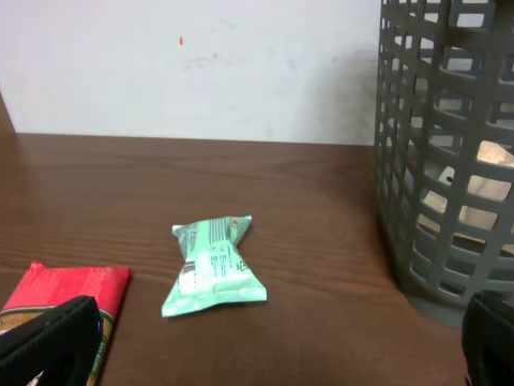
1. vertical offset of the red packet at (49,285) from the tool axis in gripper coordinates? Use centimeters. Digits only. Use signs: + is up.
-13.1
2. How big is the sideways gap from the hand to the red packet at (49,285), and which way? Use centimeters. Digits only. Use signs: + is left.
18.5
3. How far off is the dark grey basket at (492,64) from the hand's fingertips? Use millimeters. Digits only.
170
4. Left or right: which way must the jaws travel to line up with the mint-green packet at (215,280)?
left
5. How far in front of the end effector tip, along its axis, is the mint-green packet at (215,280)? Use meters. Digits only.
0.164
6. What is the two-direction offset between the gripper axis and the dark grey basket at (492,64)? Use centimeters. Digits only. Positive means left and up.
-11.5, 5.4
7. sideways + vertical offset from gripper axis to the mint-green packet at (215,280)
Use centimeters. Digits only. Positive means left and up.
4.1, -12.5
